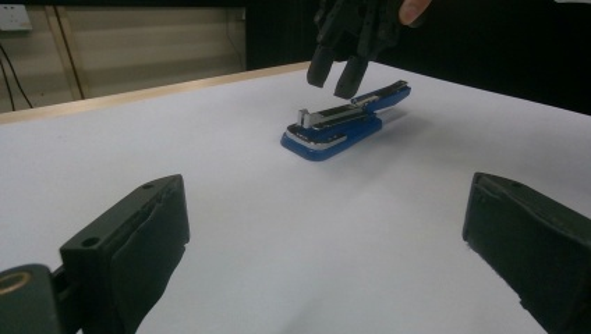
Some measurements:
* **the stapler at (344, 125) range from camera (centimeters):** 33.5
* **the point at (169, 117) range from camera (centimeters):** 35.8
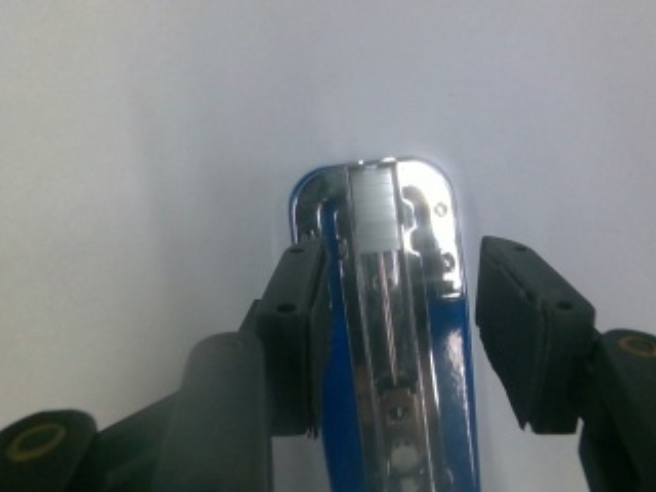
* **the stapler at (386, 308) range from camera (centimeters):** 12.8
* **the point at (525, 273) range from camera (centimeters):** 7.9
